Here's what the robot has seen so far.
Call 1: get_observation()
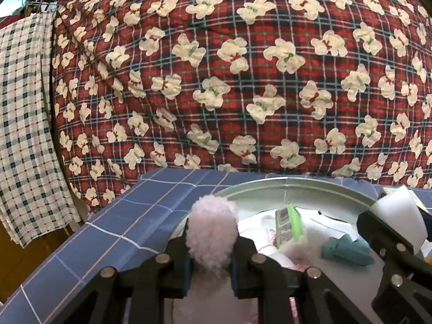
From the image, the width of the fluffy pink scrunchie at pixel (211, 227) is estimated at 27 millimetres.
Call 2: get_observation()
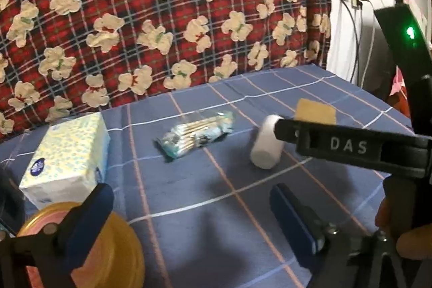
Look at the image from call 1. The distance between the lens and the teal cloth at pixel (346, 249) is 148 millimetres.
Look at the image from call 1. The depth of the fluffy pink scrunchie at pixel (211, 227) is 92 millimetres.
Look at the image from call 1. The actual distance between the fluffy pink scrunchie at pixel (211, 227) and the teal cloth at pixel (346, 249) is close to 170 millimetres.
